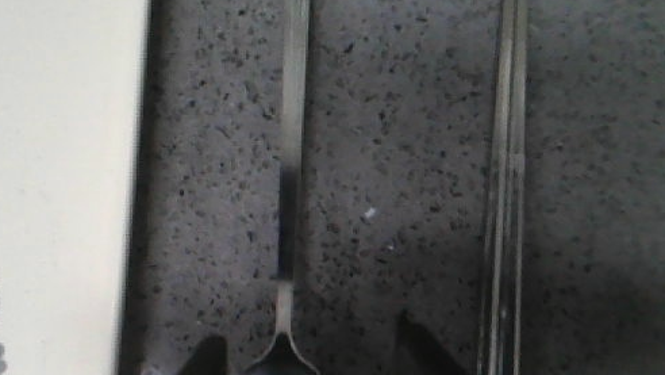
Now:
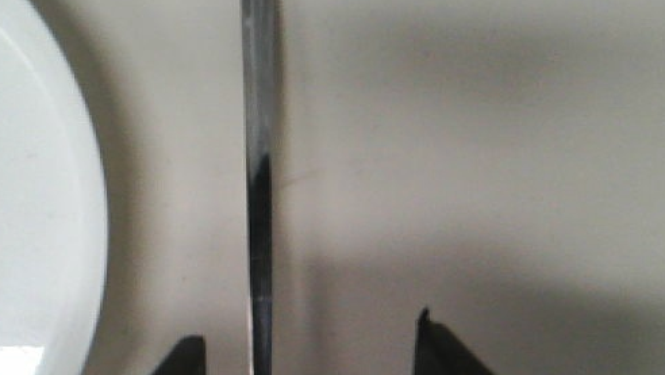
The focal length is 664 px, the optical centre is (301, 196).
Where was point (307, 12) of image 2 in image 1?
out of view
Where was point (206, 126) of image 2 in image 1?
out of view
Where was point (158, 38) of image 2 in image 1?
out of view
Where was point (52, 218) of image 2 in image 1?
out of view
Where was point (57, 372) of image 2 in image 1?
out of view
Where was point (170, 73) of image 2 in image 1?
out of view
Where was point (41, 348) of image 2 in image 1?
out of view
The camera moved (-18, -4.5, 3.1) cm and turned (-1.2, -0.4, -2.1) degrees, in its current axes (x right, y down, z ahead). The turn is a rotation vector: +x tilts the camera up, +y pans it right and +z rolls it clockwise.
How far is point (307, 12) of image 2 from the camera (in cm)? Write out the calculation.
Match in image 1: out of view, so can't triangulate
Depth ≈ 17.9 cm
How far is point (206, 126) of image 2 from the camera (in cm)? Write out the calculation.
Match in image 1: out of view, so can't triangulate
Depth ≈ 17.7 cm
